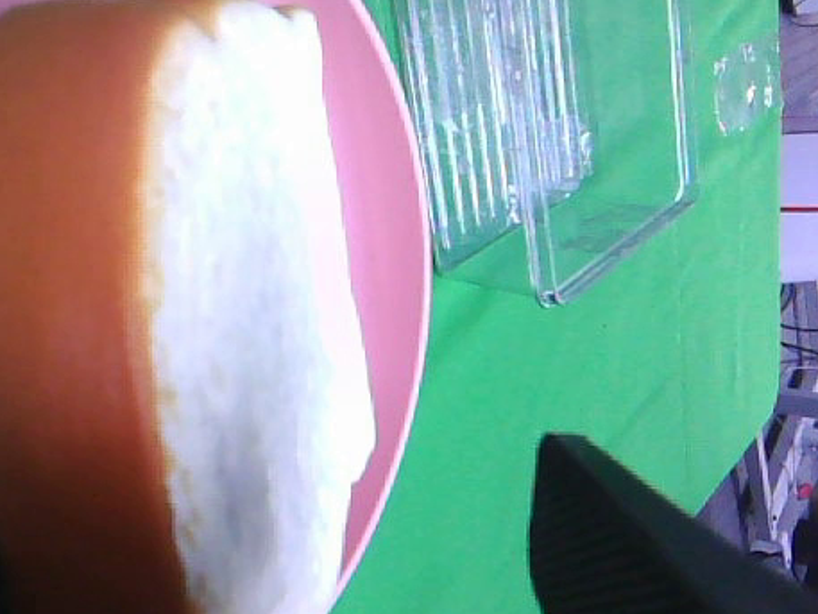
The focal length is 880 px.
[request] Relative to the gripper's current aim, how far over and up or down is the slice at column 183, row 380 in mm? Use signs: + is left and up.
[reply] (11, 35)
